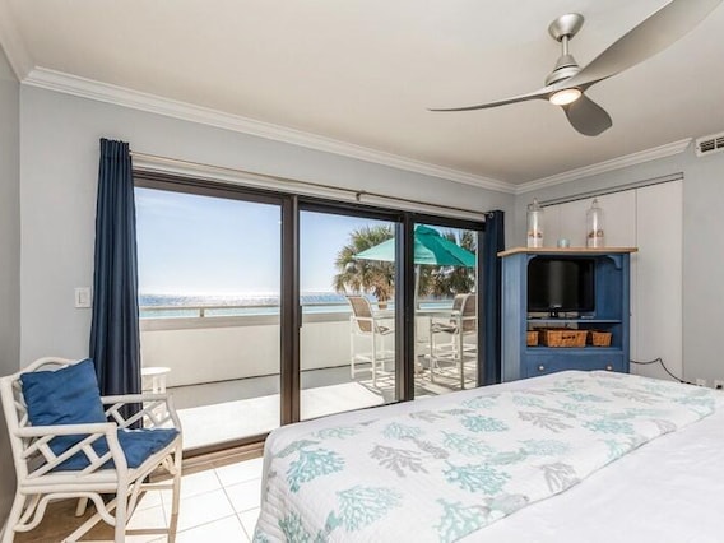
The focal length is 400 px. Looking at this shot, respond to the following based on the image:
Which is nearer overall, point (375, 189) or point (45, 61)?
point (45, 61)

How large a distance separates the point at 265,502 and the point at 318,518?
0.33 m

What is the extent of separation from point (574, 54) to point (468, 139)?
119 cm

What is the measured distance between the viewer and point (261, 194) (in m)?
2.96

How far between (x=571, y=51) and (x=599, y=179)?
222 cm

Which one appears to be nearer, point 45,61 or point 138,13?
point 138,13

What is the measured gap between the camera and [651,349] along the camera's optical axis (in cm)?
346

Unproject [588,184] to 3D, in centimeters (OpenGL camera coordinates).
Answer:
(221, 85, -392)

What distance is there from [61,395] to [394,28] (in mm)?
2223

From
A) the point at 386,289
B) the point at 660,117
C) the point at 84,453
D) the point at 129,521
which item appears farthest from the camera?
the point at 386,289

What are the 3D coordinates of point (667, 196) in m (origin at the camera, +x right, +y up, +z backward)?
(2.55, 0.62, -3.37)

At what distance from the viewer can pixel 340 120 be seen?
9.26 feet

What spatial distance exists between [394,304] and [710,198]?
262cm

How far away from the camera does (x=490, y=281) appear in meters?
4.15

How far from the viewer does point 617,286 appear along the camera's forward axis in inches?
137

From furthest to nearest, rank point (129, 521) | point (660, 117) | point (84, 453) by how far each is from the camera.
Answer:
point (660, 117), point (129, 521), point (84, 453)

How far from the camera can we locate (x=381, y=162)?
3.53 m

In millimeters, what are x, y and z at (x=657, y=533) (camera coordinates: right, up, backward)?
(588, -522, -801)

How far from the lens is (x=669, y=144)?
3.26 meters

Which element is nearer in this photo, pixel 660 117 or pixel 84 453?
pixel 84 453

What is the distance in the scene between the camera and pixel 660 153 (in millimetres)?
3357

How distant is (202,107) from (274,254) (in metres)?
1.11

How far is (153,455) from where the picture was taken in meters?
1.80
